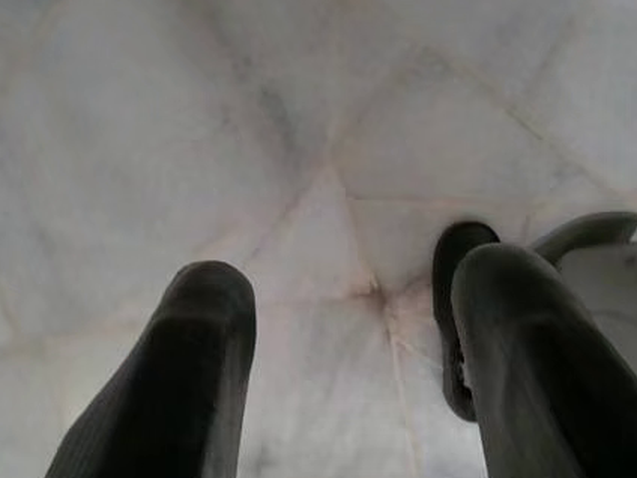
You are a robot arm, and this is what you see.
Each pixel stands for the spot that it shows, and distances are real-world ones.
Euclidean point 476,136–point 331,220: 0.165m.
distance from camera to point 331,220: 0.619m.
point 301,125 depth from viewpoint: 0.610m.
